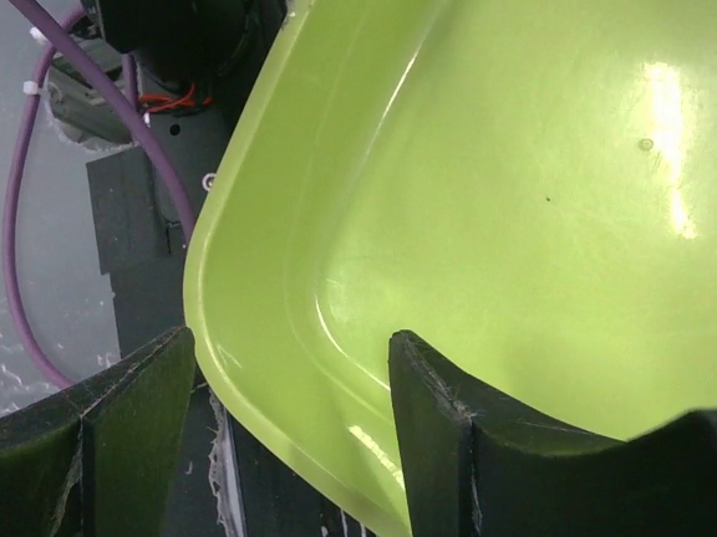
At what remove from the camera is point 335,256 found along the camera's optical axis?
0.886 feet

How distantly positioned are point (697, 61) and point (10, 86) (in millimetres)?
367

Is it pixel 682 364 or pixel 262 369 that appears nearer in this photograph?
pixel 262 369

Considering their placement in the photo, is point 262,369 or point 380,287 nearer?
point 262,369

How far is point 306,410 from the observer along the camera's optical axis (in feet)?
0.691

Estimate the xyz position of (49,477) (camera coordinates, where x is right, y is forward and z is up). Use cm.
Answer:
(-4.0, 6.6, -2.7)

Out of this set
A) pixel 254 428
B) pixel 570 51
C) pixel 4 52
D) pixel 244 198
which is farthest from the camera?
pixel 4 52

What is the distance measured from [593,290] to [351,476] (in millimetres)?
138

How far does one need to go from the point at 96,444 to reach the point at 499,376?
20.2cm

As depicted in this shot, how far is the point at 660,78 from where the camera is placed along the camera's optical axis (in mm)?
252

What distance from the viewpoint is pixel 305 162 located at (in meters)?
0.242

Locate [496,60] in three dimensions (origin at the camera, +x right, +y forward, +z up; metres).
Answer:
(0.065, 0.266, 0.100)

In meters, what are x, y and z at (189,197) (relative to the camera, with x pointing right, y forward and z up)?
(-0.089, 0.279, 0.038)

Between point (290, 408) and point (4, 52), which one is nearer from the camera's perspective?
point (290, 408)

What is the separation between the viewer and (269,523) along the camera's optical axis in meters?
0.260

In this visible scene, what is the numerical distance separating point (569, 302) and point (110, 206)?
0.790 feet

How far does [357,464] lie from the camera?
0.645 feet

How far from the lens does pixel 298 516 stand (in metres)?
0.259

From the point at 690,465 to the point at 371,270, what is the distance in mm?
230

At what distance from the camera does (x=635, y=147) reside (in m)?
0.251

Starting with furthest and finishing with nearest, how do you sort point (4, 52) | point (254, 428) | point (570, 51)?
point (4, 52), point (570, 51), point (254, 428)

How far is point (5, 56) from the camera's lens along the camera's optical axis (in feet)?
1.029

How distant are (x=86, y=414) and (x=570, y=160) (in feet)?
0.768
